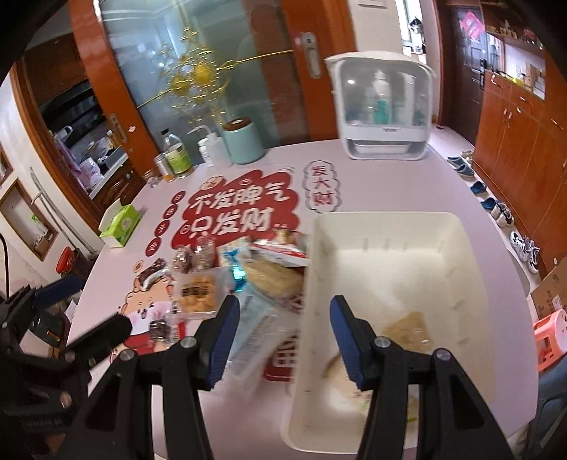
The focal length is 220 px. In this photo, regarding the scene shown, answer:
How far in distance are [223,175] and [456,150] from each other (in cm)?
246.0

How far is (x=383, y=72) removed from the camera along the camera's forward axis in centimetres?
39.1

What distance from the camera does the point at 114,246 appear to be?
53.3 cm

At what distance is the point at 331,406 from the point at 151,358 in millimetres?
252

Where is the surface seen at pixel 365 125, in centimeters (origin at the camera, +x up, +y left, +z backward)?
(26.0, -19.9, -46.4)

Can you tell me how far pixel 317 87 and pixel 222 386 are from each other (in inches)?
30.05

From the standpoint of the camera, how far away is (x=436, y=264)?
303mm

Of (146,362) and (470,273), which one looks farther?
(470,273)

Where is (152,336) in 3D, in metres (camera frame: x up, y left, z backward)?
(-0.189, 0.239, -0.306)

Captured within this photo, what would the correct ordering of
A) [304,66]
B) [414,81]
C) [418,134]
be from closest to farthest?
1. [414,81]
2. [418,134]
3. [304,66]

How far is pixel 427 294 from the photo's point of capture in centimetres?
27.6

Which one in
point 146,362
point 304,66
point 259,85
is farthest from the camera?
point 259,85

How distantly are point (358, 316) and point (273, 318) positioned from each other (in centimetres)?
12.4

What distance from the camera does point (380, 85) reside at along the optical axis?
41.2 cm

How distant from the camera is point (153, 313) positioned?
1.177 ft

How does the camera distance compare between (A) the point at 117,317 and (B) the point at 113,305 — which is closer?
(A) the point at 117,317

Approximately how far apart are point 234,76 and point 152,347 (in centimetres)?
75.6

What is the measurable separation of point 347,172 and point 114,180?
163.7 cm

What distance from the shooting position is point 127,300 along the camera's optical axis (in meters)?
0.393

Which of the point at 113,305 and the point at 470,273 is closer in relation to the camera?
the point at 470,273

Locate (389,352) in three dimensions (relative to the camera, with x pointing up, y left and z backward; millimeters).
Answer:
(-44, -39, -63)

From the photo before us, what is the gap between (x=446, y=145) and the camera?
1808mm

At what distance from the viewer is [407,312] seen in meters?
0.267
